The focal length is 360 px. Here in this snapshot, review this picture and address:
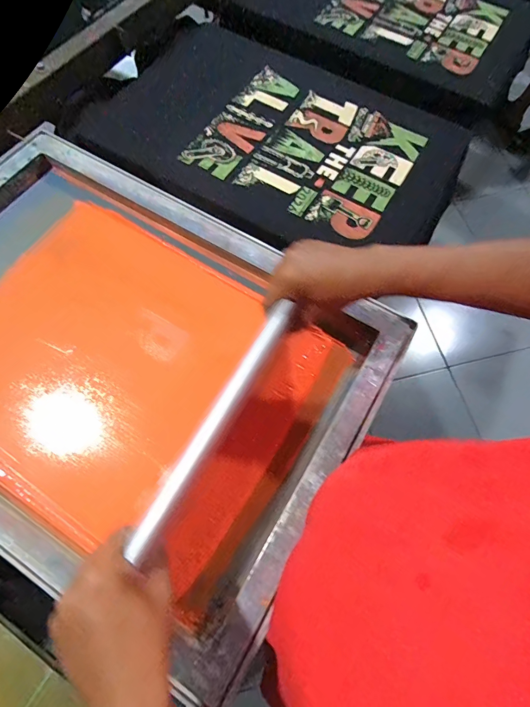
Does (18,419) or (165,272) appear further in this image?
(165,272)

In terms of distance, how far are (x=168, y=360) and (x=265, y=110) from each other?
51.1 cm

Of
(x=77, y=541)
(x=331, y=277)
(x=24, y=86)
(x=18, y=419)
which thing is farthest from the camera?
(x=24, y=86)

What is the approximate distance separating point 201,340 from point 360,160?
432 millimetres

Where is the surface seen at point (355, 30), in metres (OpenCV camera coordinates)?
(0.192, -0.687, 0.776)

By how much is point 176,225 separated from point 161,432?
0.306 m

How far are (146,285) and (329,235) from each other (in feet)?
0.964

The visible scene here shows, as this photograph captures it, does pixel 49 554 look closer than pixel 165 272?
Yes

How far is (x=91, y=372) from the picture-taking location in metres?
0.475

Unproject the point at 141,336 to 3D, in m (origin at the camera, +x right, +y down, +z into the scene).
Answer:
(-0.168, -0.024, 0.495)

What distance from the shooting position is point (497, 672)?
16.8 cm

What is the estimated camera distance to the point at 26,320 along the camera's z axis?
0.504 metres

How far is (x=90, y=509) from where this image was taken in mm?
412

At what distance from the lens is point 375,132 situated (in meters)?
0.659

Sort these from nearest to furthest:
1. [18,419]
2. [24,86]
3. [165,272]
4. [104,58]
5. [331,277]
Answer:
[331,277], [18,419], [165,272], [24,86], [104,58]

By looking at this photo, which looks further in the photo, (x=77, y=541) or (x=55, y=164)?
(x=55, y=164)

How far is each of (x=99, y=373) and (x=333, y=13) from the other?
2.961ft

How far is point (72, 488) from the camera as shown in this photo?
0.421 m

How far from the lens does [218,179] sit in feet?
2.001

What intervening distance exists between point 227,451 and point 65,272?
354mm

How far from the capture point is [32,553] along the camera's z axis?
0.371 m

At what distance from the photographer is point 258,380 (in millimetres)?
474

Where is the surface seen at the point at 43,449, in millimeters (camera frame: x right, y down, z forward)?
(-265, 115, 436)
